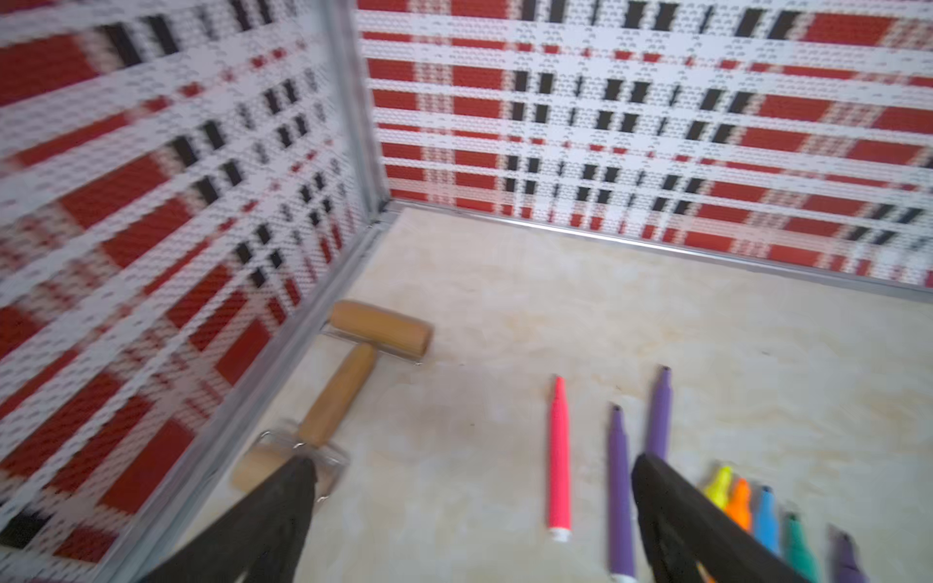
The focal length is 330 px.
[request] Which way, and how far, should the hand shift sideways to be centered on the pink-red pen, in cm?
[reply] Maybe 7.3 cm right.
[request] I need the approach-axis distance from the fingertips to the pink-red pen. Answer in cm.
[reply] 12.1 cm more.
